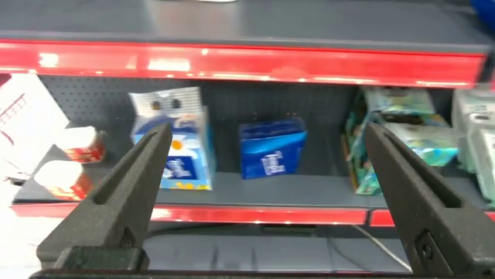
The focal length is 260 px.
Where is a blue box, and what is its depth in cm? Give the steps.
Position in the image: (272, 139)
Edge pixels: (240, 152), (303, 144)
Size in the image = sqrt((303 - 240)^2 + (152 - 144)^2) = 64 px
True size ≈ 15.3 cm
Distance = focal length * true size / size in the image = 260 * 15.3 / 64 = 62.2 cm
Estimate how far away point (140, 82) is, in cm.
74.9
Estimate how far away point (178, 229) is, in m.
1.03
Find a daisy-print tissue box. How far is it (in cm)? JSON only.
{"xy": [172, 107], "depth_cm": 53.7}
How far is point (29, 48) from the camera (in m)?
0.32
